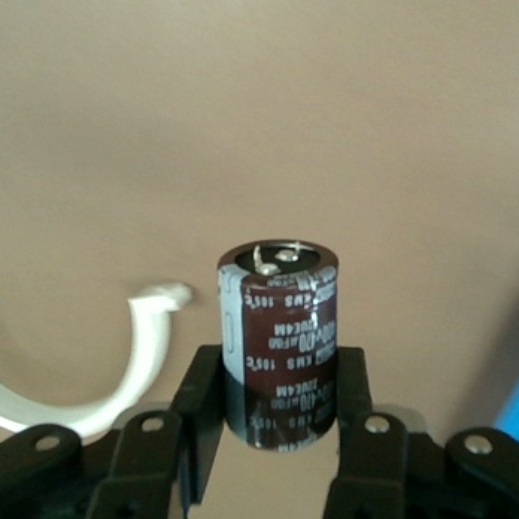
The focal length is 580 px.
If your eyes travel down the frame, which of the white curved clip or the upright dark brown capacitor is the final one they meet?
The white curved clip

If someone wrongly assumed the upright dark brown capacitor and the white curved clip were equally far from the camera, would they underestimate or overestimate how big the upright dark brown capacitor is compared with the white curved clip?
Overestimate

Between the upright dark brown capacitor and the white curved clip, which would min() with key set to pixel x return, the upright dark brown capacitor or the white curved clip?
The white curved clip

Which of the upright dark brown capacitor or the white curved clip could the wrist camera touch with a shorter straight move?
The upright dark brown capacitor

To slide the white curved clip until it touches the upright dark brown capacitor, which way, left or right, must the white curved clip be pushed as seen in the image?
Right

